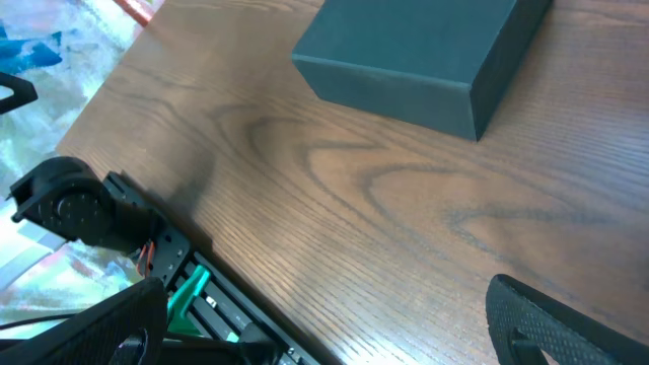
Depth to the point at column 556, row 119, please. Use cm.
approx. 28.2 centimetres
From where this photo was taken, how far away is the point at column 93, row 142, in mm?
approx. 702 millimetres
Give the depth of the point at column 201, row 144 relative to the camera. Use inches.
approx. 20.1 inches
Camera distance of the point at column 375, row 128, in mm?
approx. 367 millimetres
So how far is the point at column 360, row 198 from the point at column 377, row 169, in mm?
approx. 35 millimetres
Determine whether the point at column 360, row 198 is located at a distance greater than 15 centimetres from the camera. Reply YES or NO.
YES
